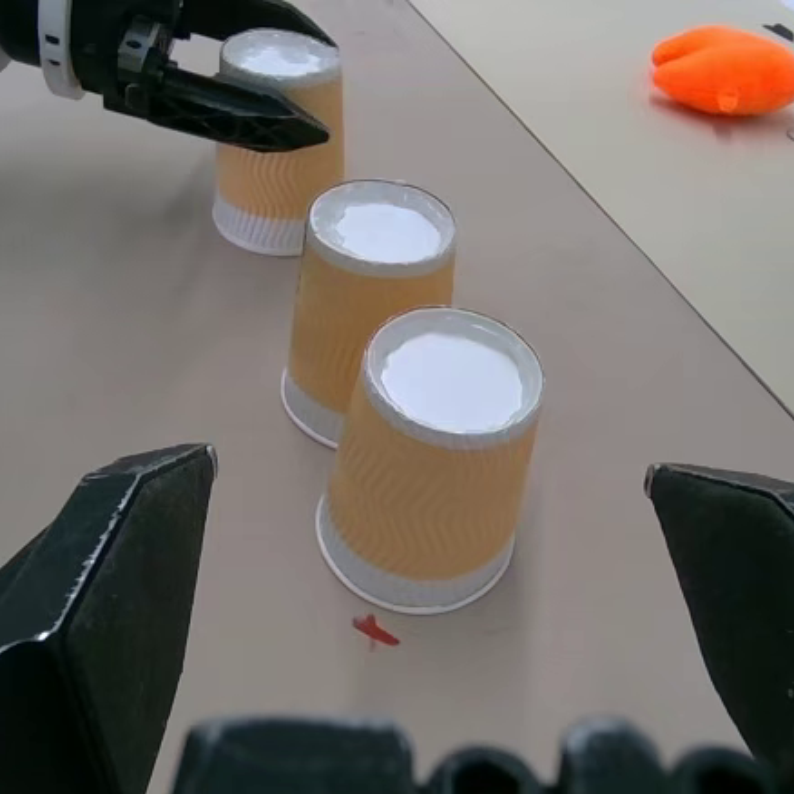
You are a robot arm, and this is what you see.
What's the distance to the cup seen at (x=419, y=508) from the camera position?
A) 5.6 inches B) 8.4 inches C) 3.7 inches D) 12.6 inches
B
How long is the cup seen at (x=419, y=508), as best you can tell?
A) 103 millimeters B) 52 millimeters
A
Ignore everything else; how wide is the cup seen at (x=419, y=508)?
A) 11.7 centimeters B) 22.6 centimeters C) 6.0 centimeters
C
